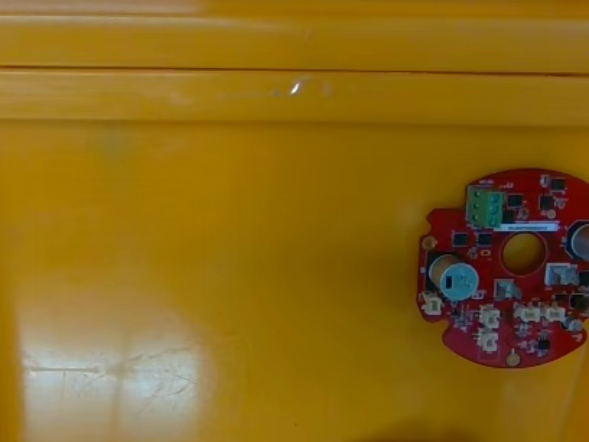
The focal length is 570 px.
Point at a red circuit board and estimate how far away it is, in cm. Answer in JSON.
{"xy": [546, 309], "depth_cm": 24.6}
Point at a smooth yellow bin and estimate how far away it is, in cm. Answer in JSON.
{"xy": [175, 146], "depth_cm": 23.9}
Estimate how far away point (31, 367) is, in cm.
27.9
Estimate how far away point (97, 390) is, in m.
0.283
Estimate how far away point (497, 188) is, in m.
0.241
